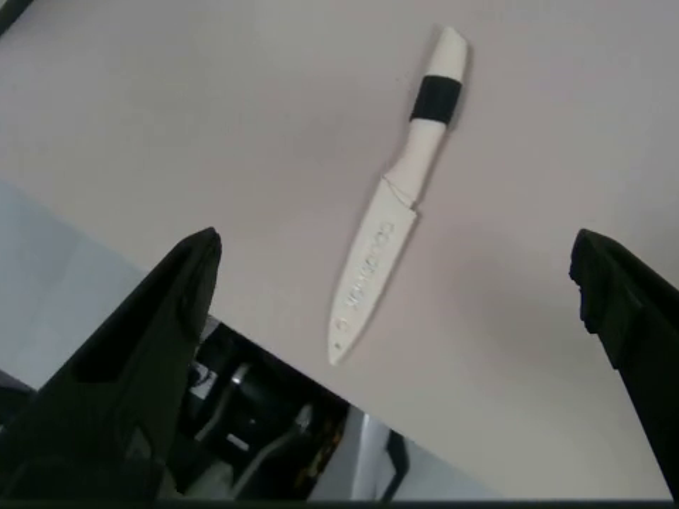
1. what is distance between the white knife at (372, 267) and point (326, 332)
4.6 cm
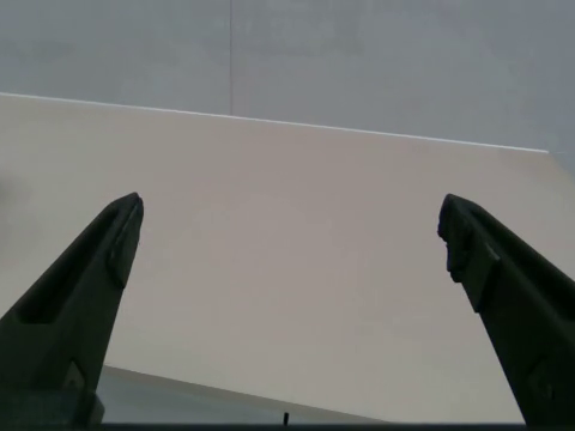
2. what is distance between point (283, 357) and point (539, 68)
67.9 cm
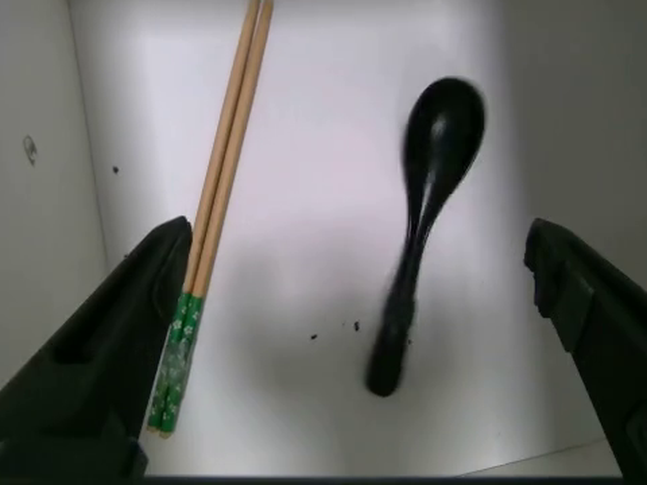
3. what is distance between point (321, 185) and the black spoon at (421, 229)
5.2 cm
